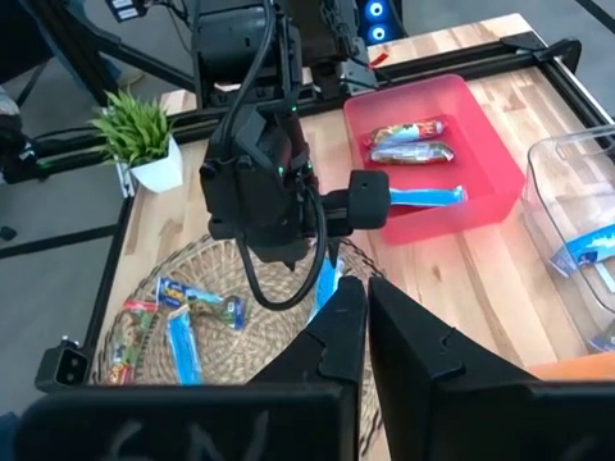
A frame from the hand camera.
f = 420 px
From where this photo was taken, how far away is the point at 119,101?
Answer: 61.1 centimetres
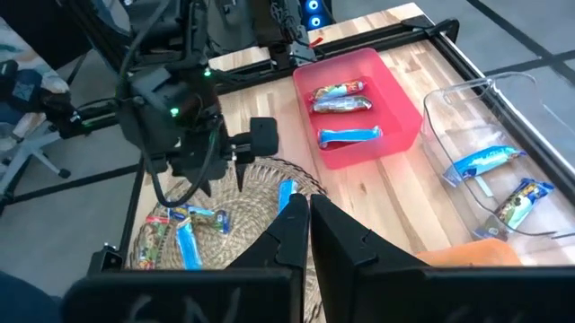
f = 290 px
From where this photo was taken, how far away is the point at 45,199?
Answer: 184.6 centimetres
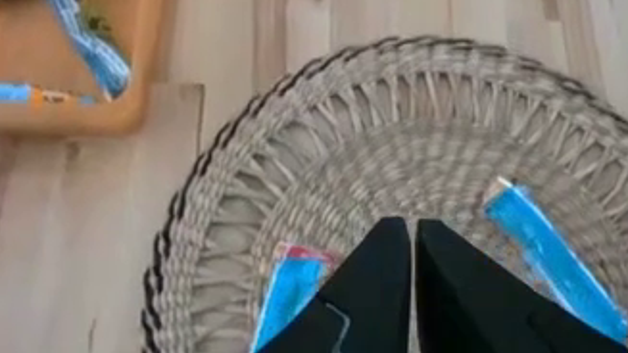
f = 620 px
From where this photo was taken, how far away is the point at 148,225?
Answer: 40.4 centimetres
